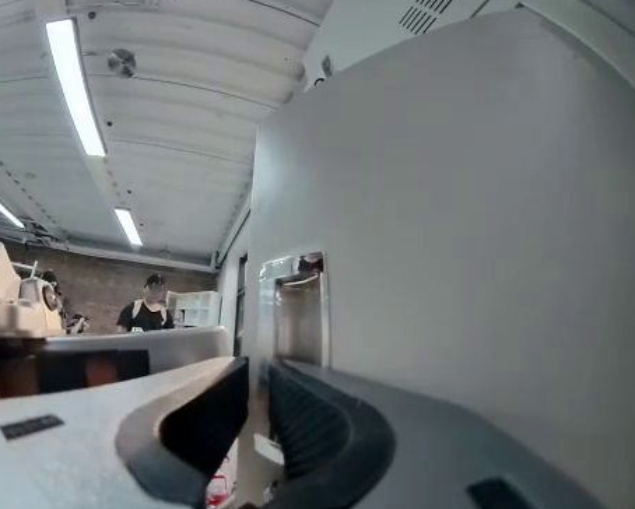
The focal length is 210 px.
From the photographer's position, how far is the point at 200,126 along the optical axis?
5.051ft

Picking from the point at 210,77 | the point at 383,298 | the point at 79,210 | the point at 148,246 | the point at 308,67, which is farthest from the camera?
the point at 148,246

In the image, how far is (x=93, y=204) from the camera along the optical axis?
1960 millimetres

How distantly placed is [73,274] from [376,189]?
5509mm

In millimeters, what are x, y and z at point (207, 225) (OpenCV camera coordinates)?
(-1800, -492, 3161)

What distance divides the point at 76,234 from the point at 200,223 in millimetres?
2783

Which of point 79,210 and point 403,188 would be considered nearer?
point 403,188

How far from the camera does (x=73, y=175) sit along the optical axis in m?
1.411

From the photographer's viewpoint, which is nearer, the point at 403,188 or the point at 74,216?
the point at 403,188

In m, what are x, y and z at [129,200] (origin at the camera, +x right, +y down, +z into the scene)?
(-2.585, -0.797, 2.168)

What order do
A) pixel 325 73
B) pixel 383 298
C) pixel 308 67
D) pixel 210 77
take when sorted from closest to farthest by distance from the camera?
pixel 383 298, pixel 325 73, pixel 308 67, pixel 210 77

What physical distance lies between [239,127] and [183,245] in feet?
10.020

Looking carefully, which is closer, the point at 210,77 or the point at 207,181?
the point at 210,77

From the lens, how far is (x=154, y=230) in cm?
300.2

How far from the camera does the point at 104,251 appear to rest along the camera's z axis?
9.310 ft

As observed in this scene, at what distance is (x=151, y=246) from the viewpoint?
3.504 meters

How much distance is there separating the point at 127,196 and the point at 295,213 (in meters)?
3.302

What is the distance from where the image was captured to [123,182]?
6.080 feet

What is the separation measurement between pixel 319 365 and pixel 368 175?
106 mm

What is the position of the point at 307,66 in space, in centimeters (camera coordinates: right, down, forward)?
(0.0, -46.4, 42.9)

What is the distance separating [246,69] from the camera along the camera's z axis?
46.92 inches

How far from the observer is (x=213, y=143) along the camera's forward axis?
1.749 m

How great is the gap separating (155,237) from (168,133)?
8.344 feet
